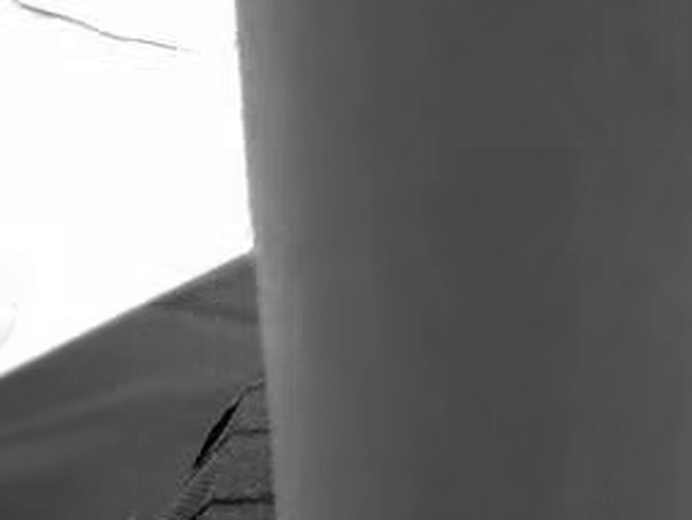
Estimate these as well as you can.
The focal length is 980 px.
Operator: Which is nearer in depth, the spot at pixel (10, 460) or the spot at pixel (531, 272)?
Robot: The spot at pixel (531, 272).
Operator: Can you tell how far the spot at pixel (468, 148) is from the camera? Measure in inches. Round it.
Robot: 2 inches.
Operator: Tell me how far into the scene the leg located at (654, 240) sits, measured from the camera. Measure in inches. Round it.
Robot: 2 inches.
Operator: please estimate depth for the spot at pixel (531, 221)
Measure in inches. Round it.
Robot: 2 inches.
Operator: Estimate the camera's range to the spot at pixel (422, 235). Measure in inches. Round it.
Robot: 2 inches.
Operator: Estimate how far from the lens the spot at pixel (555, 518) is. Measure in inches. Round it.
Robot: 2 inches.
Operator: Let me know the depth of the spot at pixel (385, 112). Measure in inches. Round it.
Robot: 2 inches.
